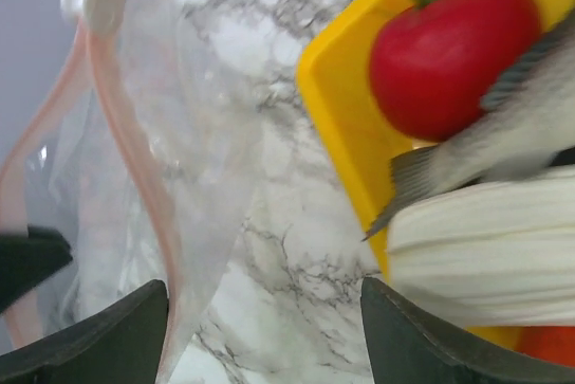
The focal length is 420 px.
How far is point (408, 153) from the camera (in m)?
0.208
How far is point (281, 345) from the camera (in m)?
0.320
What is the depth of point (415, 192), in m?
0.187
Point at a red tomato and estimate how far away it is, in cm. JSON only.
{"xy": [451, 53], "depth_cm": 16.9}
